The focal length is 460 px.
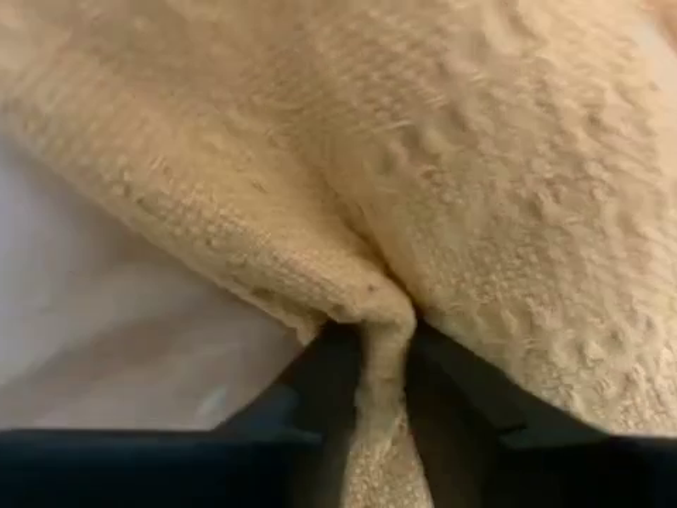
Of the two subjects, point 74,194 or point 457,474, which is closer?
point 457,474

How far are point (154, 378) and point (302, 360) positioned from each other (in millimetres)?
41

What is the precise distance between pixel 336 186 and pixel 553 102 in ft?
0.18

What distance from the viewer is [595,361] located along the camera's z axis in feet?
0.35

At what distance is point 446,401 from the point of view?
0.231 ft

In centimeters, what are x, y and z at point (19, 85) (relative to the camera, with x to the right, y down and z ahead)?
(-5.9, -3.1, 8.1)

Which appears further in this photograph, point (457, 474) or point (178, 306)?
point (178, 306)

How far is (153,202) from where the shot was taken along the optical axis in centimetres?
8.5

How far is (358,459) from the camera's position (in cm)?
9.9

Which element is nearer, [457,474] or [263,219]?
[457,474]

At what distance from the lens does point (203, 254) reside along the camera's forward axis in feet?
0.29

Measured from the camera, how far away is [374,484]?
0.10 m

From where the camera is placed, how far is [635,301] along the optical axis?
112 mm

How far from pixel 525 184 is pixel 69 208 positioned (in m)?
0.10

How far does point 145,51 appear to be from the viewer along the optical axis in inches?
3.48

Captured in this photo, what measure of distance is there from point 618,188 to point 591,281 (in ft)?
0.08

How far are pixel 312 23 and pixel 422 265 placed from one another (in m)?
0.06

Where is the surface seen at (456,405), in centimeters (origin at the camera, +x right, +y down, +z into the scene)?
(1.7, 2.2, 6.7)

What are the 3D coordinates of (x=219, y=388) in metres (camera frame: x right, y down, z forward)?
(-0.028, 0.031, 0.104)

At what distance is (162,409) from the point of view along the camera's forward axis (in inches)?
3.88

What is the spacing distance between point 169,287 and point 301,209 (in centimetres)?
3.3
